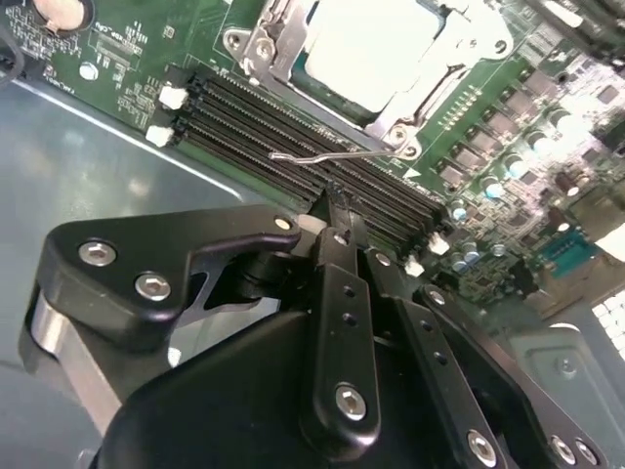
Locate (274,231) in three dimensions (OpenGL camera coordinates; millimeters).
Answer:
(-10, 0, -105)

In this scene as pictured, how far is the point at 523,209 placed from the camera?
8.03 inches

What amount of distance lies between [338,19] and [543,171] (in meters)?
0.123

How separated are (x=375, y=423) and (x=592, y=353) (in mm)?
176

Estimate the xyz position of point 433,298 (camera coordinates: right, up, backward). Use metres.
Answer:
(0.036, -0.019, -0.114)

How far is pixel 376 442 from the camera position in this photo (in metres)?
0.065

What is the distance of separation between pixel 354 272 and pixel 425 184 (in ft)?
0.357

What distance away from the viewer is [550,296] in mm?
209

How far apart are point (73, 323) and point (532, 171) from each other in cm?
20.0

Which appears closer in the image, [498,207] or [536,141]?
[536,141]

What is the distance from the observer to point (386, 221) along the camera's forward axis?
211 mm

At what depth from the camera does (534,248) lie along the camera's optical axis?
0.721 feet

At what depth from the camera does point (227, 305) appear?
0.103 metres

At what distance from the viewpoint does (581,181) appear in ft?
0.615

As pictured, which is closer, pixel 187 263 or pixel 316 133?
pixel 187 263

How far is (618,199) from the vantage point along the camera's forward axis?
185 mm

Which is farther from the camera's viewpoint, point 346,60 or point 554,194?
point 554,194

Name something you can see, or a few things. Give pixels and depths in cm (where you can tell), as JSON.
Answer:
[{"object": "grey-metal cpu cover", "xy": [266, 50], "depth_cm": 15.9}, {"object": "thin wire locking lever", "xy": [322, 157]}]
